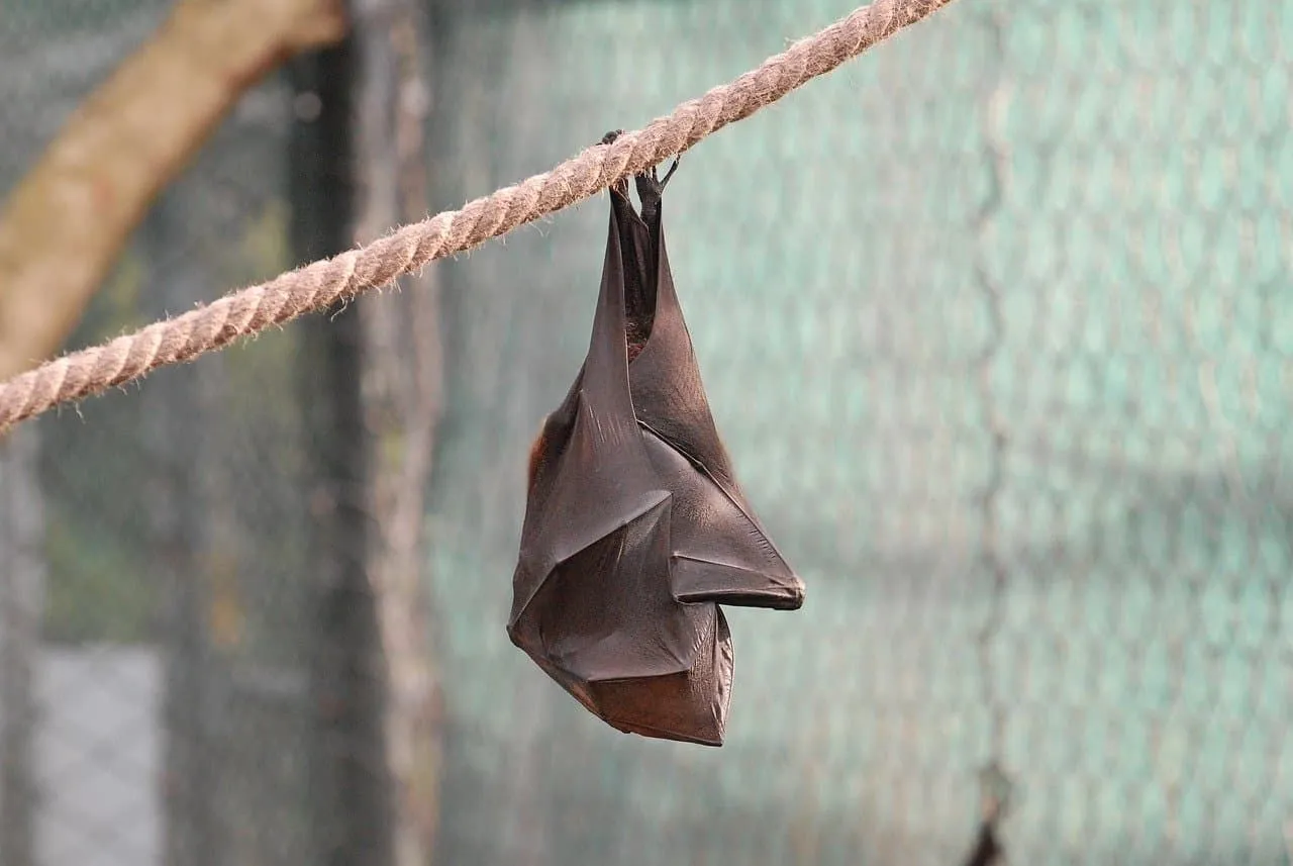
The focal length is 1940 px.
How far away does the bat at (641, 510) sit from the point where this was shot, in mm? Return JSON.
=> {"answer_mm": 922}
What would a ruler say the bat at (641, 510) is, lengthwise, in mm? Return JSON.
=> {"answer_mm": 290}
